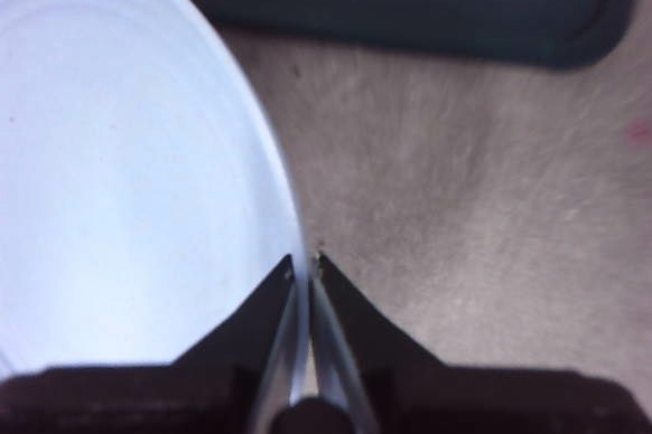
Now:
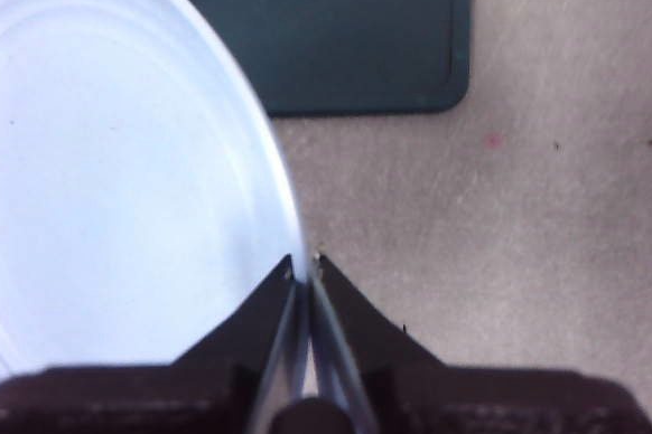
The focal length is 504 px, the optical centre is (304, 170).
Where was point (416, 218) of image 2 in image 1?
[502, 229]
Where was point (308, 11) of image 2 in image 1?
out of view
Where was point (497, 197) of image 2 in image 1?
[632, 219]
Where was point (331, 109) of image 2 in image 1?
[399, 44]
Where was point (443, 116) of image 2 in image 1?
[571, 80]
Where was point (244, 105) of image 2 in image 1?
moved
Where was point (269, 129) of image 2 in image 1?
moved
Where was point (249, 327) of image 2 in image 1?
on the gripper
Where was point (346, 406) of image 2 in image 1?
on the gripper
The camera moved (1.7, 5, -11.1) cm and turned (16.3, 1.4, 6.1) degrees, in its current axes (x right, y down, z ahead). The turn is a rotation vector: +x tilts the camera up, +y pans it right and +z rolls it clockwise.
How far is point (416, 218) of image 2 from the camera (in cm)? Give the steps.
Match in image 1: (502, 229)
Lens distortion: small
Without the rotation = (502, 229) rotated by (-16.3, -1.4, -6.1) degrees = (515, 359)
Shift in y = 359 - 218 = 141 px
Pixels from centre = 359 - 170 = 189 px
Depth = (focal length · move down - pixels from centre · move ahead) / shift = (504 · 5 - 189 · (-11.1)) / 141 = (2520 - (-2097.9)) / 141 = 4617.9 / 141 = 32.8 cm
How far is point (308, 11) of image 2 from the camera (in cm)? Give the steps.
Match in image 1: out of view, so can't triangulate
Estimated depth ≈ 39.5 cm
